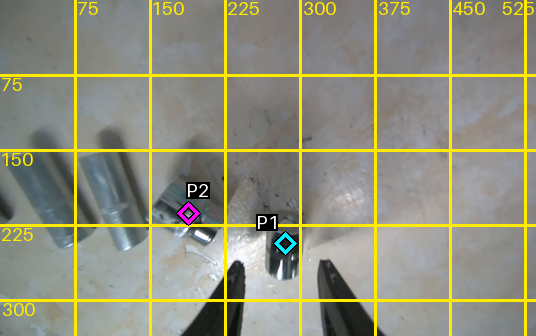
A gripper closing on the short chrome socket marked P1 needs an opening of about 1.9 centimetres.
